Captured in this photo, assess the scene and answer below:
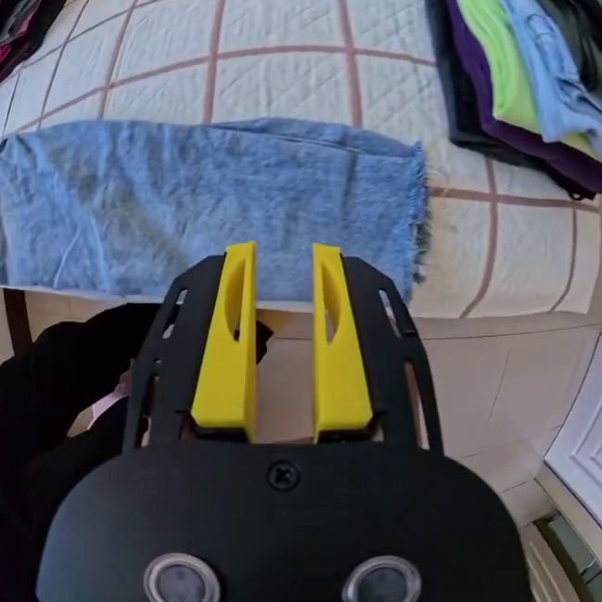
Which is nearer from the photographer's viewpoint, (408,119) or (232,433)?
(232,433)

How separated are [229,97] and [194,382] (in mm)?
392

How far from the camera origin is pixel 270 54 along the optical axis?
0.907 feet

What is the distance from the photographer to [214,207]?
334 millimetres

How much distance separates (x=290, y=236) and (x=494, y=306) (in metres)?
0.343

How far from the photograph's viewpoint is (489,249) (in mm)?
328

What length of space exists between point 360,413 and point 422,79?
443mm

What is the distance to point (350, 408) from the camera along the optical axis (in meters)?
0.066

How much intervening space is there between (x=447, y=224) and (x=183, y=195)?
0.378m

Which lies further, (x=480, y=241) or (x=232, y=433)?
(x=480, y=241)

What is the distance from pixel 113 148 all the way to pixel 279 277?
33.2 cm

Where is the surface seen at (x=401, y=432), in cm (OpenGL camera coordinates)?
(2.6, -3.4, -6.1)

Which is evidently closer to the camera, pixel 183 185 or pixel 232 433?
pixel 232 433

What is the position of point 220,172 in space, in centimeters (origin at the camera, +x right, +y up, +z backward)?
(-11.0, 17.6, -31.8)

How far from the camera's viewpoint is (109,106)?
0.293 meters

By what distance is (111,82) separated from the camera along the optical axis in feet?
0.924

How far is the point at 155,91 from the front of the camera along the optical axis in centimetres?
29.0

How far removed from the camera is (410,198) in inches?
12.05

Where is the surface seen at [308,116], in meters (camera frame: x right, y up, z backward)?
(0.012, 0.246, -0.296)

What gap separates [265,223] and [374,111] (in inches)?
8.56

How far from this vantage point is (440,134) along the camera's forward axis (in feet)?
0.962
